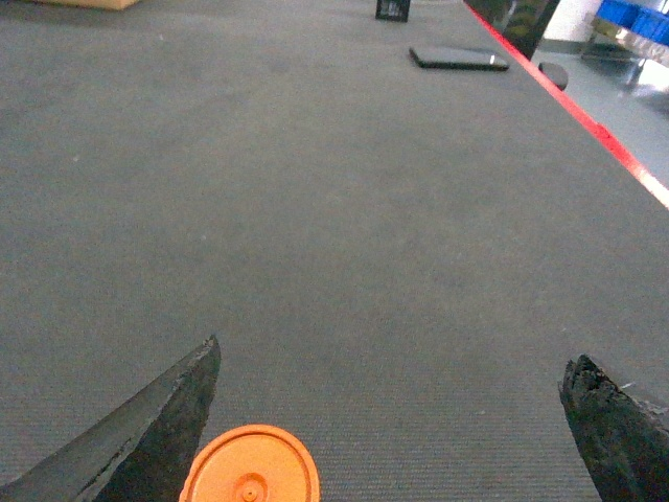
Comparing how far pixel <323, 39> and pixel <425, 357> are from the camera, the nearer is pixel <425, 357>.
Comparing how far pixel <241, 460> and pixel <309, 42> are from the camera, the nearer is pixel <241, 460>.
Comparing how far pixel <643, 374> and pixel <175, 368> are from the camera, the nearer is pixel <175, 368>.
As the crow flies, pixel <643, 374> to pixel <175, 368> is 31.7 cm.
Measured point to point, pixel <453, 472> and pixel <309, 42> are 78.1 cm apart.
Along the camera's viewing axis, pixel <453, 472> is 22.7 cm out.
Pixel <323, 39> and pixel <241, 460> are 83.1 cm apart.
